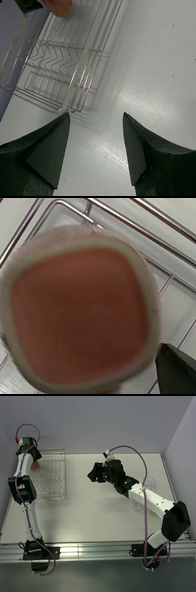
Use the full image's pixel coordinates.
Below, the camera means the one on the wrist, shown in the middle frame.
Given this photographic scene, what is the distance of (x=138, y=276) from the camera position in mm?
107

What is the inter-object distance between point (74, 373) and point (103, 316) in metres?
0.021

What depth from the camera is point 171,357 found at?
5.00 inches

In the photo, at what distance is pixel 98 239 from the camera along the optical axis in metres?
0.107

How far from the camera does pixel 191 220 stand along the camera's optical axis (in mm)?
239

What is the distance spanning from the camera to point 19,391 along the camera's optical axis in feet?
0.766

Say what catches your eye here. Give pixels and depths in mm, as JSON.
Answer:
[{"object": "terracotta mug", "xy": [78, 317], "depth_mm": 105}]

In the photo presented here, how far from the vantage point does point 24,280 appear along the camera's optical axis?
104 millimetres

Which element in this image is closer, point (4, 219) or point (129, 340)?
point (129, 340)

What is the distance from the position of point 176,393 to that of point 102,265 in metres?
0.054

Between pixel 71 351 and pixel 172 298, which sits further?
pixel 172 298

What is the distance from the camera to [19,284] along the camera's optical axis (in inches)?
4.10

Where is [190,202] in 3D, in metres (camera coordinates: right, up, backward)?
(0.065, 0.065, -0.239)

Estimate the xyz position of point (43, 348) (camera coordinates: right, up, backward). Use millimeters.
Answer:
(-17, -17, -106)

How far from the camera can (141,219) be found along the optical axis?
0.237 metres

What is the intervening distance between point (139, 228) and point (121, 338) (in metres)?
0.142

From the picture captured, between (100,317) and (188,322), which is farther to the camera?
(188,322)
